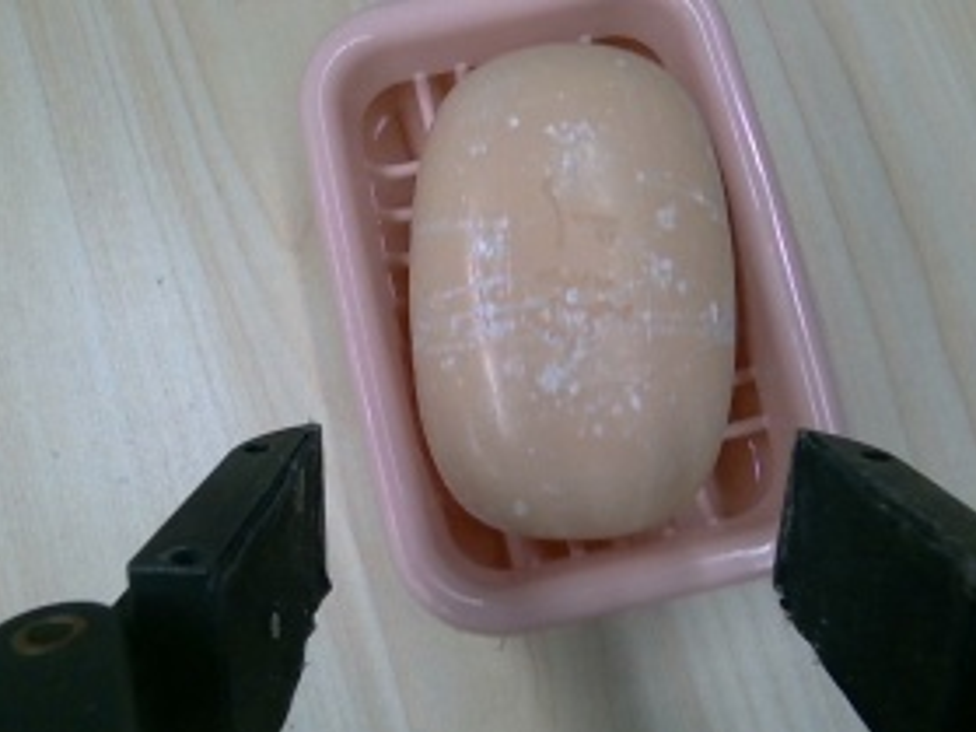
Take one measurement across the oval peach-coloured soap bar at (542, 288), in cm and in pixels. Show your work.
Physical size ≈ 5.6 cm
Opposite edges: (411, 288), (732, 288)
Size in pixels = 732 − 411 = 321 px
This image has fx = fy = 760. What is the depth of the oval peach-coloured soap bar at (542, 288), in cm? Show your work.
Distance = focal length × physical size / size in pixels = 760 × 5.6 / 321 = 13.3 cm
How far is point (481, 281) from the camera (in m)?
0.13
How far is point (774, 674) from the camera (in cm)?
16.2
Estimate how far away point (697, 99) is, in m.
0.15
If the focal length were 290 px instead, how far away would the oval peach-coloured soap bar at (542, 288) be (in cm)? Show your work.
Distance = focal length × physical size / size in pixels = 290 × 5.6 / 321 = 5.1 cm
